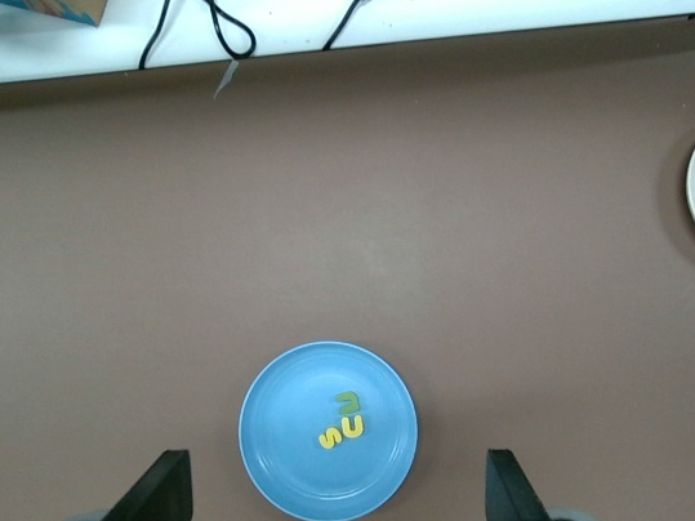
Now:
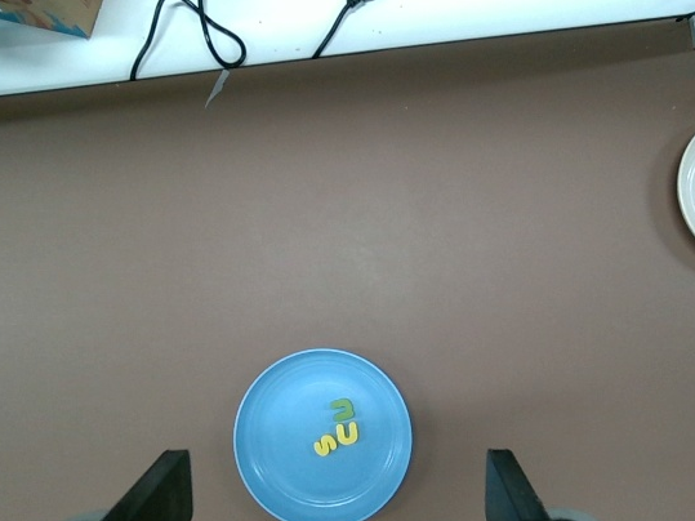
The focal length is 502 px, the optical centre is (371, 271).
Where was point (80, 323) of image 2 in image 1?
[86, 312]
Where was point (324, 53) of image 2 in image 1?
[334, 45]
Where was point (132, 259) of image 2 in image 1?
[138, 249]
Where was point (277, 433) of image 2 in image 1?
[283, 426]
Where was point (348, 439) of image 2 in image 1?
[354, 432]
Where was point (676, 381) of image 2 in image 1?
[681, 379]
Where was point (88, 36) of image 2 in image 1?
[97, 24]
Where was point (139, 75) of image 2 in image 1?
[148, 64]
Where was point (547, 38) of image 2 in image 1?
[558, 33]
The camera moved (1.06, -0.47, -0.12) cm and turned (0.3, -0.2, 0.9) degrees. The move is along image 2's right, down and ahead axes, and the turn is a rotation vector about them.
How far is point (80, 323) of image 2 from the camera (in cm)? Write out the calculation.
Same point in image 1: (86, 312)
Lens distortion: small
Without the rotation = (86, 312) rotated by (-0.3, 0.2, -0.9) degrees = (89, 319)
Disparity in x = 89 − 80 = 9 px, too small to triangulate
Depth by eye ≈ 59.7 cm
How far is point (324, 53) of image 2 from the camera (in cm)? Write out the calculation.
Same point in image 1: (334, 45)
Lens distortion: small
Without the rotation = (334, 45) rotated by (-0.3, 0.2, -0.9) degrees = (332, 49)
Disparity in x = 332 − 324 = 8 px, too small to triangulate
Depth by eye ≈ 63.0 cm
